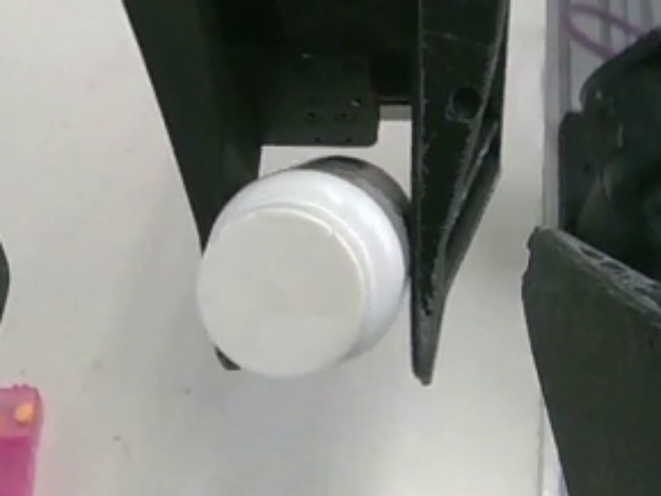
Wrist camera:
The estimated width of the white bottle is 2.0in.
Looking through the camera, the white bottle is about 7.8in away.
